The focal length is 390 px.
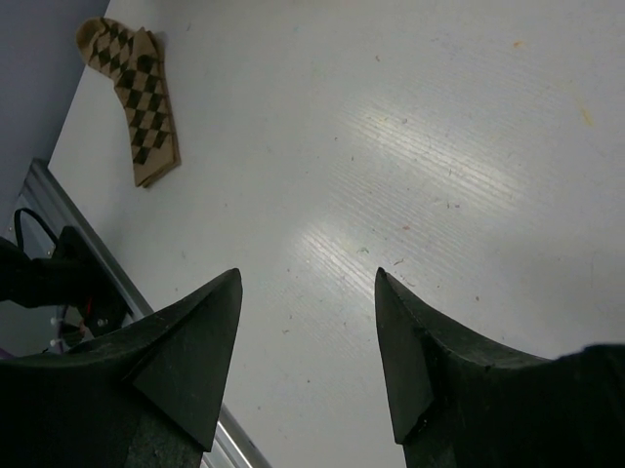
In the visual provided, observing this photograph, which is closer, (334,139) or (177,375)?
(177,375)

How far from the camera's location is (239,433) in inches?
14.56

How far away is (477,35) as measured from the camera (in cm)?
28.3

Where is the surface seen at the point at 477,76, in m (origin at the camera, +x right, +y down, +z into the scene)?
(0.115, -0.115, 0.281)

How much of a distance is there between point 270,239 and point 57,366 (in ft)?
1.063

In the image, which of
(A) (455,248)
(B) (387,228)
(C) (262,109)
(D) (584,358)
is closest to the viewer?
(D) (584,358)

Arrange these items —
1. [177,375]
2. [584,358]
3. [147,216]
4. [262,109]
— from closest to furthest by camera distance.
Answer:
[584,358]
[177,375]
[262,109]
[147,216]

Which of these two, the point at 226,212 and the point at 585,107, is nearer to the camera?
the point at 585,107

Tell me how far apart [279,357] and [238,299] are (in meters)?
0.228

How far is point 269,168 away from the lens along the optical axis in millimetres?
381

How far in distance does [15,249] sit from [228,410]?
31.3cm

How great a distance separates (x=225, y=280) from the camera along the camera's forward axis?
0.422 feet

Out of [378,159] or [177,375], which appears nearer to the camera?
[177,375]

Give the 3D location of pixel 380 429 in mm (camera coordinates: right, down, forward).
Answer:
(46, 153, 295)

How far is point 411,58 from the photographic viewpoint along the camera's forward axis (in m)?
0.310

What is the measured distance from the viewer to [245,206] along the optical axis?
39.3 centimetres

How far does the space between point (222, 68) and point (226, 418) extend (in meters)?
0.375

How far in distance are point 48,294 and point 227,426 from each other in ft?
0.941

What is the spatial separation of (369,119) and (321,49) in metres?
0.093

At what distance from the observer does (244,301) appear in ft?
1.252

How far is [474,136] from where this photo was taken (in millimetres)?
278

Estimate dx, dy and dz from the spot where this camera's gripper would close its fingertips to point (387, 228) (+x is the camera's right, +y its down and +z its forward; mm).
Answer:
(59, -21, 159)

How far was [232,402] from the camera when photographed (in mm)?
377

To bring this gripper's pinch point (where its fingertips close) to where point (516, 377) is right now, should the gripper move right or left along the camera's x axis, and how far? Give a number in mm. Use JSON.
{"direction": "right", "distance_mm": 27}

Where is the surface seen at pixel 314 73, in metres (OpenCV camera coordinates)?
(-0.005, -0.149, 0.361)

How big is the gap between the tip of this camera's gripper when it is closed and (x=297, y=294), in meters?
0.204

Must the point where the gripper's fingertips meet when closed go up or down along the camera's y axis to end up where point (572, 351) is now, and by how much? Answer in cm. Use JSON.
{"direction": "down", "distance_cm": 5.6}
